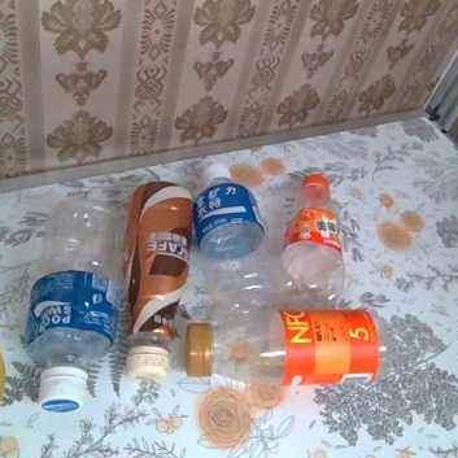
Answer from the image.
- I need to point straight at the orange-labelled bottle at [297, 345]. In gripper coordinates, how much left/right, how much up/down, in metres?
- 0.039 m right, 0.217 m down.
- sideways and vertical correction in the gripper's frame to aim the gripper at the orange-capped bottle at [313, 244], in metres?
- 0.061 m right, 0.192 m down.
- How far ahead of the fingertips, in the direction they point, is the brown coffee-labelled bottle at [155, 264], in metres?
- 0.265 m.
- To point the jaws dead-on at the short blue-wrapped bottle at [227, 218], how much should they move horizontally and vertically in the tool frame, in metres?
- 0.017 m left, 0.166 m down.
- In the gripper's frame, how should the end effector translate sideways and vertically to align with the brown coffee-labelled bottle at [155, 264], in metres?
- 0.074 m left, 0.178 m down.
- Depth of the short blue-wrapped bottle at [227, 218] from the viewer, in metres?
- 0.450 m.
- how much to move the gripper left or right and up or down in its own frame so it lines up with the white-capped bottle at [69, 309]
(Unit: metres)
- 0.124 m left, 0.172 m down.
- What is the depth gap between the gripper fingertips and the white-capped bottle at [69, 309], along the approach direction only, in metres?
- 0.204 m.
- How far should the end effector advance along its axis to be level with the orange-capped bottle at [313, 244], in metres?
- 0.313 m.
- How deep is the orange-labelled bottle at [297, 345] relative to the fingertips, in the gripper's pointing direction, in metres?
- 0.216 m.
